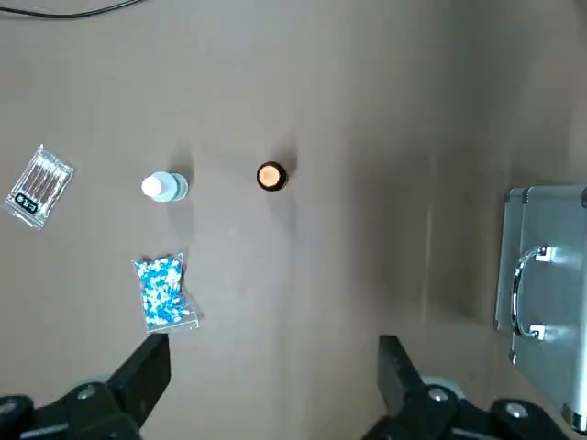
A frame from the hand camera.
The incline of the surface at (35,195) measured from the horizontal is 0 degrees.
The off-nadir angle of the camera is 5 degrees.
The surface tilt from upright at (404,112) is 90 degrees.
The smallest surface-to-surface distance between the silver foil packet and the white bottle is 7 inches.
